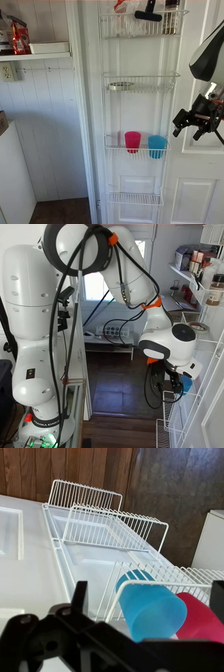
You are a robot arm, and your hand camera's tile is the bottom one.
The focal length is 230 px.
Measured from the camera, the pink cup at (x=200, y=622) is thirty-two centimetres away.
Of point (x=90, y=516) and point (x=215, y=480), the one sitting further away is point (x=215, y=480).
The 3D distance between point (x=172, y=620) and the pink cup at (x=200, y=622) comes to six centimetres.
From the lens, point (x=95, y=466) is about ninety-seven centimetres away.
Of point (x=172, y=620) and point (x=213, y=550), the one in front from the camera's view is point (x=172, y=620).
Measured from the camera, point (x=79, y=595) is thirteen centimetres away.
